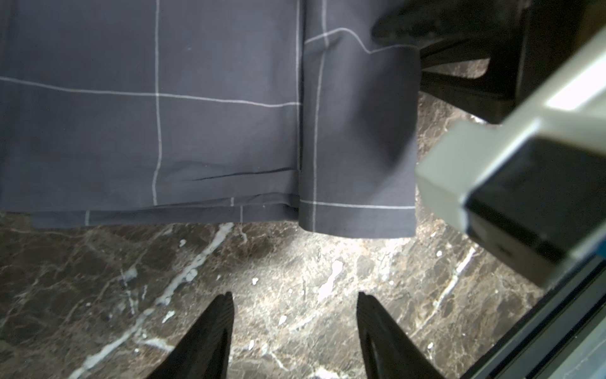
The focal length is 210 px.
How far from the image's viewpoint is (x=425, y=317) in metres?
0.17

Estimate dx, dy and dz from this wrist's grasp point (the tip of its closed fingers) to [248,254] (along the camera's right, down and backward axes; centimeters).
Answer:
(-3.4, -0.7, -4.9)

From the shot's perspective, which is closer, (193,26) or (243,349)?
(193,26)

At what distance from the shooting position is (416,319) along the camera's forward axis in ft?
0.56

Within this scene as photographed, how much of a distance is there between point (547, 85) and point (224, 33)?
5.10 inches

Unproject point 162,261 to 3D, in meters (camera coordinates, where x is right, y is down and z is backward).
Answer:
(-0.086, 0.045, -0.133)

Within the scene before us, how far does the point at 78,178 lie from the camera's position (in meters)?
0.11

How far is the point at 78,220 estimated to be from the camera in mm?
120

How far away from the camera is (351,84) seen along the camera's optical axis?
4.15 inches

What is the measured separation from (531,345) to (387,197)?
235 millimetres

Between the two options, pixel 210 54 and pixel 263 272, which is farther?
pixel 263 272

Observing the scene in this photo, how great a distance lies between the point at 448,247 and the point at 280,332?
0.15 meters

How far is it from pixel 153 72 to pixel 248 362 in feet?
0.58

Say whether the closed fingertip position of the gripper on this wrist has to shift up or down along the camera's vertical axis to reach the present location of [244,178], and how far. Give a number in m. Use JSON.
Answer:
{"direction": "up", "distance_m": 0.054}

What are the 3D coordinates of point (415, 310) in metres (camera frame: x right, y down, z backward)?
(0.094, 0.095, -0.172)

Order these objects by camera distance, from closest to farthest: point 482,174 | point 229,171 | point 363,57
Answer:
point 482,174 < point 363,57 < point 229,171

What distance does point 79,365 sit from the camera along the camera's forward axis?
12.5cm

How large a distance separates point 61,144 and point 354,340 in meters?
0.22

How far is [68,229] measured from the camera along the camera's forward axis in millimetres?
123

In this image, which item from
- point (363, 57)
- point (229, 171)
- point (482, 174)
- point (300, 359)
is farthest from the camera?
point (300, 359)

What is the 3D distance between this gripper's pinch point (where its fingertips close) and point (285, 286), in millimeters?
57

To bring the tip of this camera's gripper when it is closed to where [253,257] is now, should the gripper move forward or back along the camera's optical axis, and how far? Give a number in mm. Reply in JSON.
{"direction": "forward", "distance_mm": 49}

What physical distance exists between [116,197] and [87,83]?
56mm

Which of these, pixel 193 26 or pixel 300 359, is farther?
pixel 300 359

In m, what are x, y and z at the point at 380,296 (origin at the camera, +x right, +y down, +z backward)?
(0.063, 0.081, -0.165)

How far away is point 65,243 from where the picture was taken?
12.3 centimetres

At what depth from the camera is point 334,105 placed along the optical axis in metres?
0.11
